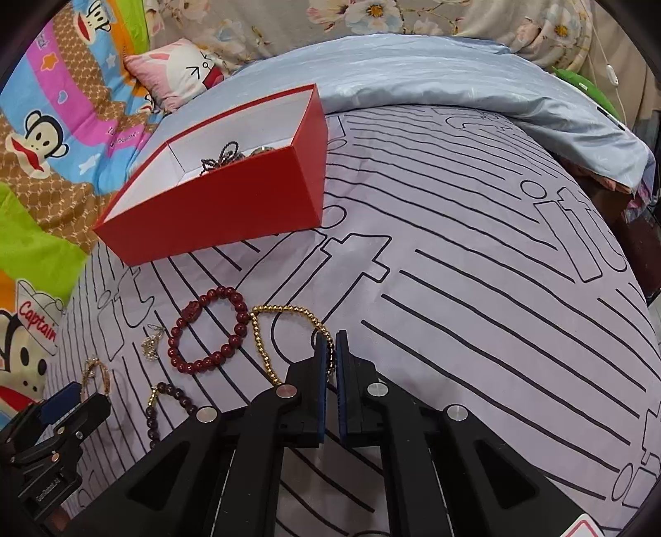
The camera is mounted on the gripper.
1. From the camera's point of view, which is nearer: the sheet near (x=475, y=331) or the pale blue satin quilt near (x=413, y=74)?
the sheet
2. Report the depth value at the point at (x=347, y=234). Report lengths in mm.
approximately 171 millimeters
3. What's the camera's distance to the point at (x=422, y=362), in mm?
approximately 115 millimeters
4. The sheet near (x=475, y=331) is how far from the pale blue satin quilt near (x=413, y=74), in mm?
approximately 411 millimeters
